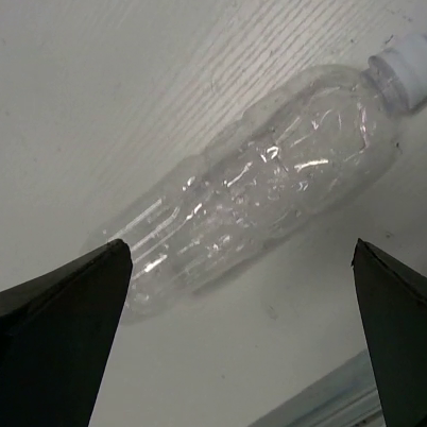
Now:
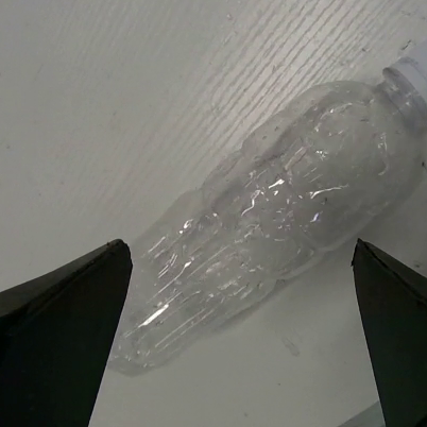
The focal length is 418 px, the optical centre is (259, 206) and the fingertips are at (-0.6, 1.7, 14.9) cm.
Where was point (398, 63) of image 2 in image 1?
[383, 52]
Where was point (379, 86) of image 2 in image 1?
[365, 72]
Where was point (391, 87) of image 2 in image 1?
[375, 73]
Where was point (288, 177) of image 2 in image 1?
[279, 151]
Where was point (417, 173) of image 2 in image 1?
[393, 152]
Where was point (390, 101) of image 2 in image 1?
[374, 85]
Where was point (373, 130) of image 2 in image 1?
[356, 111]
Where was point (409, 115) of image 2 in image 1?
[390, 97]
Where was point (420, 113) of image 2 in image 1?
[399, 96]
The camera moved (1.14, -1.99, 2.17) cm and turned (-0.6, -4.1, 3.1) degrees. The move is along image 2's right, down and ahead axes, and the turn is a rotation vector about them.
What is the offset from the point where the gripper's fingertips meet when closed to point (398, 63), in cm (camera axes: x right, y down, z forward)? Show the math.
In image 1: (383, 52)
Lens distortion: small
Without the rotation = (383, 52) rotated by (0.6, 4.1, -3.1) degrees = (408, 36)
Parallax in y = 36 - 63 = -27 px
Pixels from centre = 36 - 206 = -170 px
Depth = (focal length × move down - pixels from centre × move ahead) / parallax = (418 × (-1.99) - (-170) × 2.17) / (-27) = (-831.82 - (-368.9)) / (-27) = -462.92 / (-27) = 17.1 cm
Right of the camera = (x - centre x) × depth / focal length = (398 - 259) × 17.1 / 418 = 5.7 cm
Down from the camera = (y - centre y) × depth / focal length = (63 - 206) × 17.1 / 418 = -5.9 cm
Offset = (right, down, depth) - fingertips = (5.7, -5.9, 17.1) - (-0.6, 1.7, 14.9) = (6.3, -7.6, 2.2) cm
Between the fingers? no
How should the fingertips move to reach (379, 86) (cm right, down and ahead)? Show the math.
In image 1: (365, 72)
Lens distortion: small
Without the rotation = (365, 72) rotated by (0.6, 4.1, -3.1) degrees = (390, 58)
Parallax in y = 58 - 86 = -28 px
Pixels from centre = 58 - 206 = -148 px
Depth = (focal length × move down - pixels from centre × move ahead) / parallax = (418 × (-1.99) - (-148) × 2.17) / (-28) = (-831.82 - (-321.16)) / (-28) = -510.66 / (-28) = 18.2 cm
Right of the camera = (x - centre x) × depth / focal length = (379 - 259) × 18.2 / 418 = 5.2 cm
Down from the camera = (y - centre y) × depth / focal length = (86 - 206) × 18.2 / 418 = -5.2 cm
Offset = (right, down, depth) - fingertips = (5.2, -5.2, 18.2) - (-0.6, 1.7, 14.9) = (5.8, -6.9, 3.3) cm
Between the fingers? no
